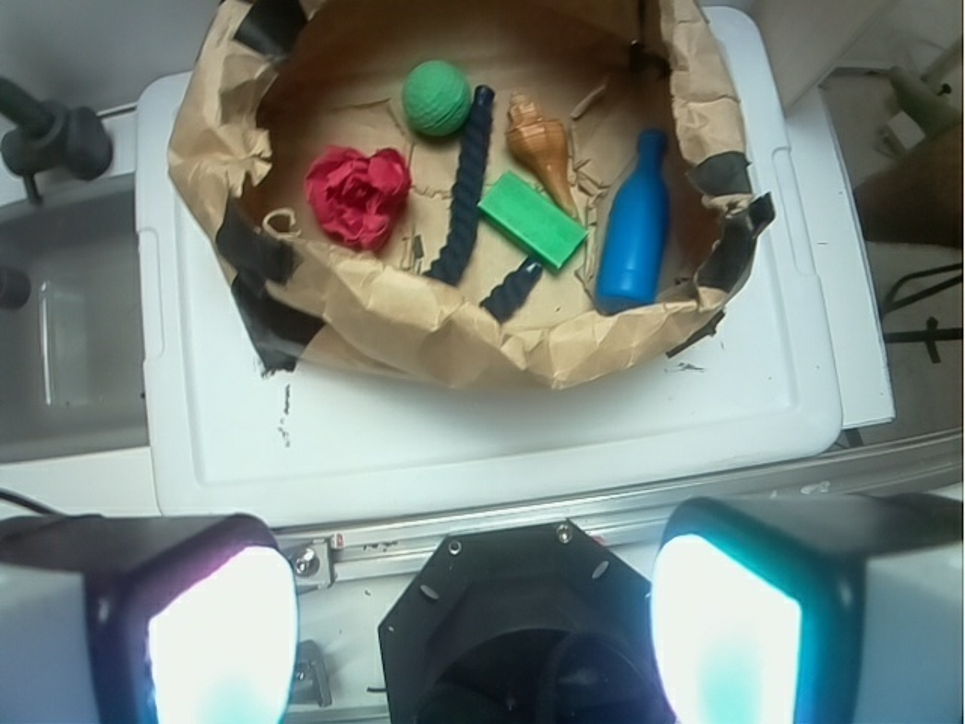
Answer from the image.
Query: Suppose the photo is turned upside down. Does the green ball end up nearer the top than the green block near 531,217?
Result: no
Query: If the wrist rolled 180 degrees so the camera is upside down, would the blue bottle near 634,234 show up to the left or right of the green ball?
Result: left
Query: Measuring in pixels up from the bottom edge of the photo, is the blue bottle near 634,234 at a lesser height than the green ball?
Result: yes
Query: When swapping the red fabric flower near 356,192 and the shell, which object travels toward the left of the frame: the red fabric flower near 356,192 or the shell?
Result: the shell
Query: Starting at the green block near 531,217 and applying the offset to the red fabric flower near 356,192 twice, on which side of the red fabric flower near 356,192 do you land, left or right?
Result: left
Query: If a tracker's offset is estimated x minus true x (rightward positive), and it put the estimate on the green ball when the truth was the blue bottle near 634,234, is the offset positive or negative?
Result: negative
